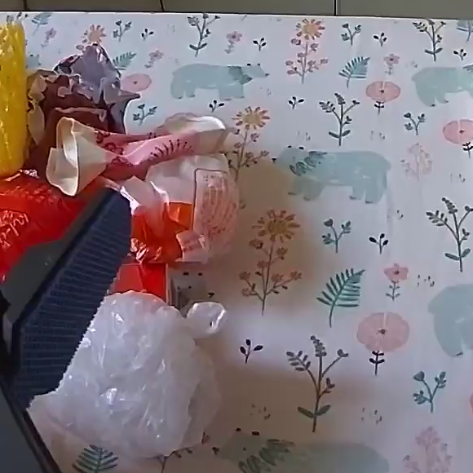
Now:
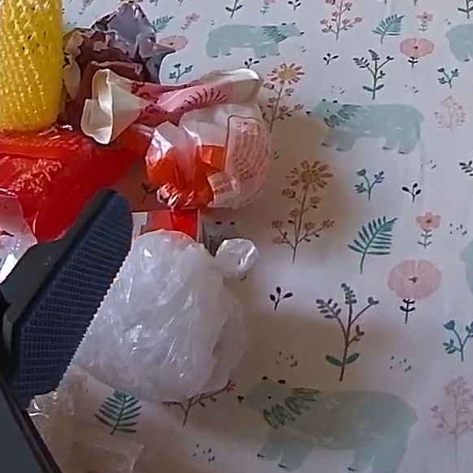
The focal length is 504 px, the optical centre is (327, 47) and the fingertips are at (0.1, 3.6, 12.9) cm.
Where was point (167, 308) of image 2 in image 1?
[141, 373]
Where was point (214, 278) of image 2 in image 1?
[186, 340]
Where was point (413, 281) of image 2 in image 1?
[381, 334]
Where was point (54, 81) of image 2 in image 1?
[18, 128]
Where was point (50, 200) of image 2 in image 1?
[18, 254]
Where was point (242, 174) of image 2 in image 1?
[210, 230]
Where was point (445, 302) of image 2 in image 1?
[414, 354]
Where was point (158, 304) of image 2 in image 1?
[132, 369]
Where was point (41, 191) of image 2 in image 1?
[8, 246]
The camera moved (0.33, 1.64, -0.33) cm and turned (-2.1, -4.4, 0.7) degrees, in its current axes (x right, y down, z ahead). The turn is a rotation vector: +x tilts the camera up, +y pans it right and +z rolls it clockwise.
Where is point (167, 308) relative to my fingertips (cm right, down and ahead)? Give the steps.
Match in image 1: (141, 373)
Lens distortion: too large to triangulate
Depth ≈ 13.9 cm
Right of the camera ≈ -5.1 cm
Down from the camera ≈ 8.3 cm
From the fingertips = (right, down, depth) − fingertips = (-5.1, 8.3, 13.9) − (0.1, 3.6, 12.9) = (-5.2, 4.7, 1.0) cm
Would the fingertips close on that exact spot? no
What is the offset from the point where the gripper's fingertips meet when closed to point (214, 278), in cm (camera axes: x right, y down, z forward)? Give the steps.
Match in image 1: (186, 340)
Lens distortion: too large to triangulate
Depth ≈ 15.4 cm
Right of the camera ≈ -3.8 cm
Down from the camera ≈ 7.8 cm
From the fingertips = (right, down, depth) − fingertips = (-3.8, 7.8, 15.4) − (0.1, 3.6, 12.9) = (-3.9, 4.2, 2.5) cm
Would the fingertips close on that exact spot? no
